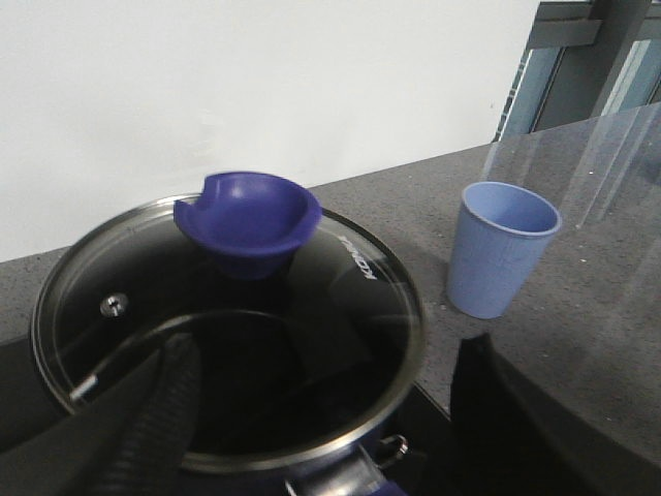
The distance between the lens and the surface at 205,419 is 18.2 centimeters.
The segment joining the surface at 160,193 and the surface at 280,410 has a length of 35.2 centimeters.
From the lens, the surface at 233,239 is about 21.4 centimeters away.
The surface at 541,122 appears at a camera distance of 164.9 centimeters.
